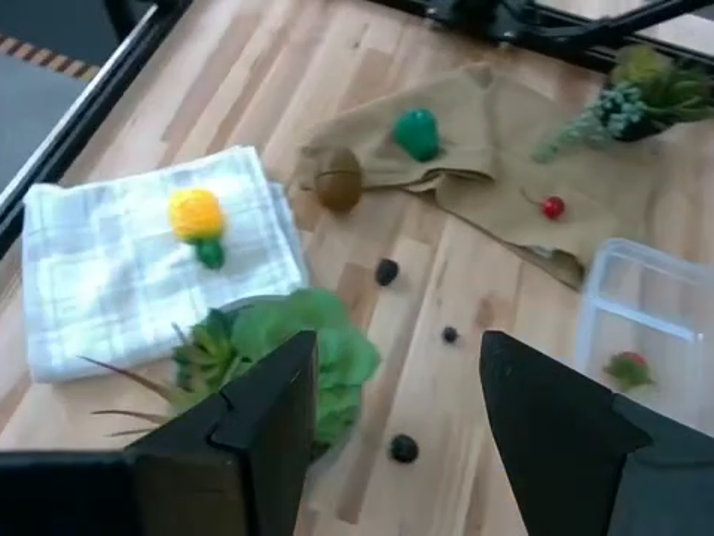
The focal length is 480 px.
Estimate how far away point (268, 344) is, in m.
0.30
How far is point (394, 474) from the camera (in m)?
0.42
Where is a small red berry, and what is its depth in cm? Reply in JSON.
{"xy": [551, 206], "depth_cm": 53.8}
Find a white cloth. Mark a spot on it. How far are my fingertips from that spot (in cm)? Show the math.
Where the fingertips would meet: pixel (409, 356), depth ≈ 11.0 cm
White cloth: pixel (118, 282), depth ≈ 44.8 cm
Ahead = object depth − fingertip depth = 44.8 − 11.0 = 33.8 cm
Right of the fingertips ≈ -24.0 cm
Down from the fingertips ≈ -1.0 cm
Distance = √(ahead² + right² + down²) = √(33.8² + (-24.0)² + (-1.0)²) = 41.5 cm
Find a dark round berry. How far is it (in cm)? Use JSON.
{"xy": [402, 444], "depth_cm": 42.0}
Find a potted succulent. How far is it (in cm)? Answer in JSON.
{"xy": [244, 329], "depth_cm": 30.6}
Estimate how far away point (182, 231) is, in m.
0.44
